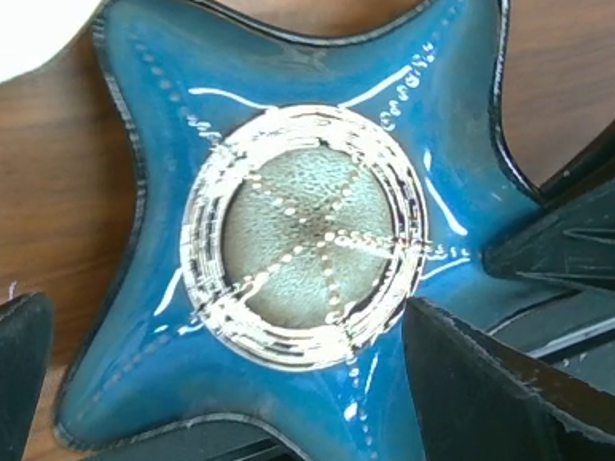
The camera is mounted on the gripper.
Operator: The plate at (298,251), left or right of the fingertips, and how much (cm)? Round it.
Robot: right by 2 cm
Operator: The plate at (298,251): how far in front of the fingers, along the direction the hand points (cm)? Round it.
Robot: around 6 cm
